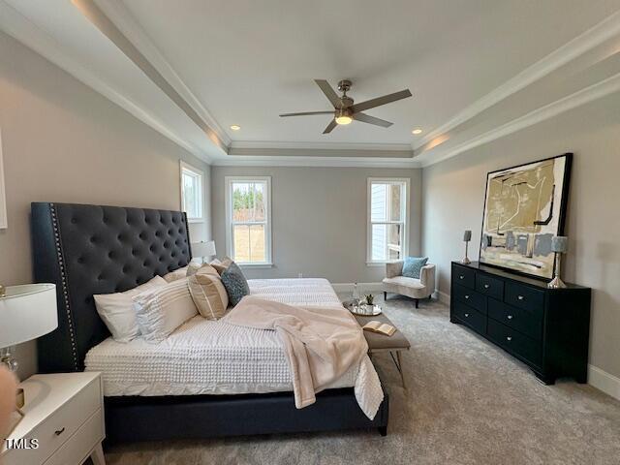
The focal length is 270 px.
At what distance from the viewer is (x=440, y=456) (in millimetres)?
1672

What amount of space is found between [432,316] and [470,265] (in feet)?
3.25

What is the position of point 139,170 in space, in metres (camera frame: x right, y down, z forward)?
(-1.70, -0.61, 2.70)

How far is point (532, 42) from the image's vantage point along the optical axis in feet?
6.43

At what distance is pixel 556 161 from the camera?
264cm

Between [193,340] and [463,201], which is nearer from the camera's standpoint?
[193,340]

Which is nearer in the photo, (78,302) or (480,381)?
(78,302)

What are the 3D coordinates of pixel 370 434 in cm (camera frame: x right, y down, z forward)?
(41, 138, 184)

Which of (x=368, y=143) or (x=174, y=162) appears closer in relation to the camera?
(x=174, y=162)

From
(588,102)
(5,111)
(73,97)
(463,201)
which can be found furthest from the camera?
(463,201)

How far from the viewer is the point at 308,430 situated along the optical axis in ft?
5.82

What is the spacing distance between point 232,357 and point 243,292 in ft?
2.86

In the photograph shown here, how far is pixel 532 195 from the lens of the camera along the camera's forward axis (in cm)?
289

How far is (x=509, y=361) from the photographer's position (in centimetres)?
275

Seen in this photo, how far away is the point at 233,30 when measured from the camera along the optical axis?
187 centimetres

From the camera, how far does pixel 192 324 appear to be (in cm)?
207

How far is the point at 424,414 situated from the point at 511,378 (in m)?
1.09

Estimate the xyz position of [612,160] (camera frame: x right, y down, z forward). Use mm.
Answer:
(2506, -598, 2238)

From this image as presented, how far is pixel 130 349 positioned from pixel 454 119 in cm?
411

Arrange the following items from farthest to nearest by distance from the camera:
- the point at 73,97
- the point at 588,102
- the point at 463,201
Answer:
the point at 463,201 > the point at 588,102 > the point at 73,97

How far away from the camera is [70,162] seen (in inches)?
74.1

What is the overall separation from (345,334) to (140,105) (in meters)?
2.71

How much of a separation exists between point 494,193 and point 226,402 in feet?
12.2
